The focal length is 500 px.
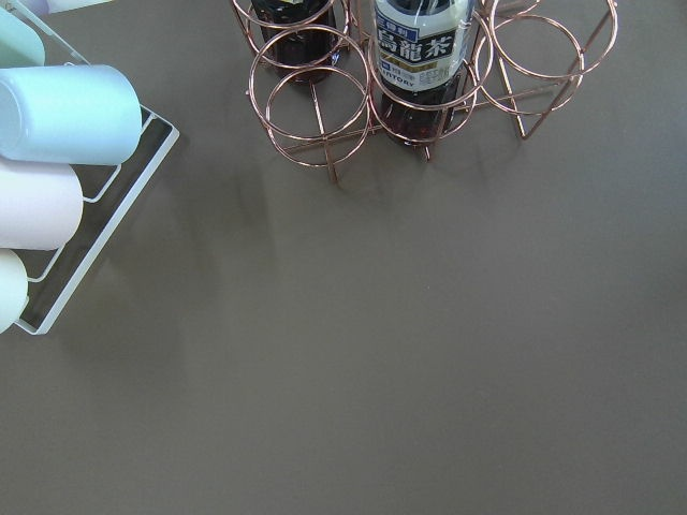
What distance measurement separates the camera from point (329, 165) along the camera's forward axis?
0.460 m

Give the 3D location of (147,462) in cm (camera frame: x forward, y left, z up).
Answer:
(43.9, 17.3, -17.9)

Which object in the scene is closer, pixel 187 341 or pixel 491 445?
pixel 491 445

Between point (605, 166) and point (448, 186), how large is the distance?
0.467ft

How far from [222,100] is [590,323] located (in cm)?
39.5

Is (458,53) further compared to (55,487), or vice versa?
(55,487)

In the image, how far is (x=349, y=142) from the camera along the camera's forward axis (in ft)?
1.539

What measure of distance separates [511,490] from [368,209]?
270 millimetres

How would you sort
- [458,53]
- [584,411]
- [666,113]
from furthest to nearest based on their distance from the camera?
[666,113]
[584,411]
[458,53]

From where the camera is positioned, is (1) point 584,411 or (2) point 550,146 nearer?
(1) point 584,411

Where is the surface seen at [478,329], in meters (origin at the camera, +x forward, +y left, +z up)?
(0.437, -0.117, -0.061)

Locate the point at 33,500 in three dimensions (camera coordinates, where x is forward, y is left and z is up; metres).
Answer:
(0.441, 0.276, -0.214)

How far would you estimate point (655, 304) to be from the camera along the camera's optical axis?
0.431 m

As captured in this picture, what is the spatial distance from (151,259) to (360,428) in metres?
0.245

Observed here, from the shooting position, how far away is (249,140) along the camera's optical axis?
18.72 inches

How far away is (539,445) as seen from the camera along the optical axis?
0.421m

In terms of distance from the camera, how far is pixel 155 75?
1.609 ft

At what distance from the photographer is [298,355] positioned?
1.457ft

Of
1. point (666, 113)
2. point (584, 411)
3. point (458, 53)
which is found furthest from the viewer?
point (666, 113)

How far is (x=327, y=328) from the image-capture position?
446mm

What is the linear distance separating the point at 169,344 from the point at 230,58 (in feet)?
0.921

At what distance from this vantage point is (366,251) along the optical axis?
1.487 ft

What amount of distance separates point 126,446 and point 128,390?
0.162 feet
